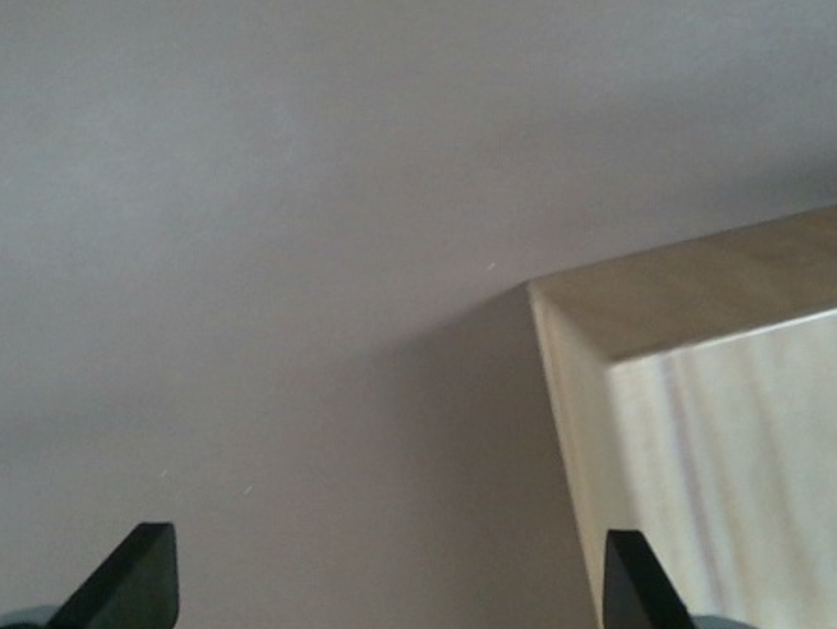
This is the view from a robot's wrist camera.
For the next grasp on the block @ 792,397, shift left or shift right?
right

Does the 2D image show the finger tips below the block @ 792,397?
yes

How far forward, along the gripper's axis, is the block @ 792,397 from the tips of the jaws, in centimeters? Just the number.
18.9

